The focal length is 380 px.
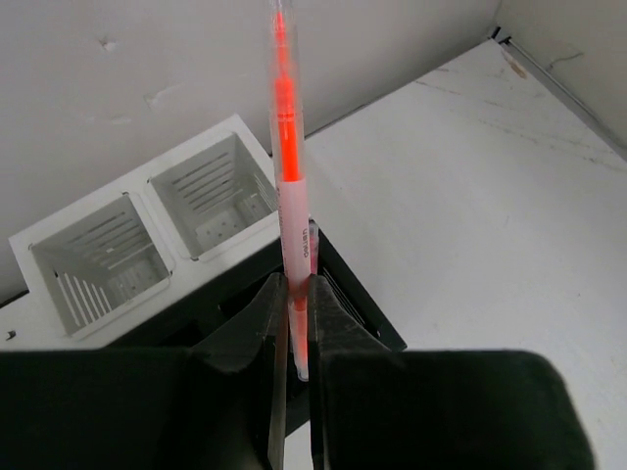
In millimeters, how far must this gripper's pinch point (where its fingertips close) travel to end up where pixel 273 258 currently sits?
114

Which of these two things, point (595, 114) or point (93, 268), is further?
point (595, 114)

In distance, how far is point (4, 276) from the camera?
40.0cm

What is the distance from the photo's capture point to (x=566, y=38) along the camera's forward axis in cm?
45.3

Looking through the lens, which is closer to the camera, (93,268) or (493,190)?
(93,268)

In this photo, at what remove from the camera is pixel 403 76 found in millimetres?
511

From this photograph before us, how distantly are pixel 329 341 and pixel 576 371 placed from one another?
0.37 m

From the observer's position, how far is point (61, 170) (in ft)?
1.12

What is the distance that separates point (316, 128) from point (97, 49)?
0.878ft

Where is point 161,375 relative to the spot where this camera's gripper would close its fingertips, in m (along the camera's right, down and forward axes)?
(-0.008, -0.004, -0.116)

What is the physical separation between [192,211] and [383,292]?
0.20m

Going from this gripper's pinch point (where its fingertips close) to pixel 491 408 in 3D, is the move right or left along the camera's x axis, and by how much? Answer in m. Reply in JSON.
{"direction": "right", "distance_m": 0.020}

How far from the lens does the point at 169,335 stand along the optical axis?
244 mm

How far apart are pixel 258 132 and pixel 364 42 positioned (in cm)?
15.6

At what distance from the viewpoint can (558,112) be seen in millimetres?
455

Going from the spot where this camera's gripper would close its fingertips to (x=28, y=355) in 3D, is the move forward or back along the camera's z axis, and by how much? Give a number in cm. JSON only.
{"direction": "back", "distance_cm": 11.5}

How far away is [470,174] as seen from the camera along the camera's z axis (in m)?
0.43

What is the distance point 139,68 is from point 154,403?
338mm

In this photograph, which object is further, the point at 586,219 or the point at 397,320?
the point at 586,219

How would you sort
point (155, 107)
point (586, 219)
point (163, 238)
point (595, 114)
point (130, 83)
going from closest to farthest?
point (163, 238) < point (130, 83) < point (155, 107) < point (586, 219) < point (595, 114)

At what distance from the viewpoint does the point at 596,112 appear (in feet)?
1.52

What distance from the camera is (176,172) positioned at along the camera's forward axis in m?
0.29

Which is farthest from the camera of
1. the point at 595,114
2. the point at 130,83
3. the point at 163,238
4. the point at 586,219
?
the point at 595,114

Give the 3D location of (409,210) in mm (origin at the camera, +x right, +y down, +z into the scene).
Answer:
(100, -33, 412)

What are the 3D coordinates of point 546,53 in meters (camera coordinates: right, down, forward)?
(0.294, -0.239, 0.485)

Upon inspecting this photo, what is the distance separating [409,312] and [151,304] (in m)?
0.24

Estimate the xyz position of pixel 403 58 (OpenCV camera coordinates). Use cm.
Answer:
(11.0, -23.2, 48.4)
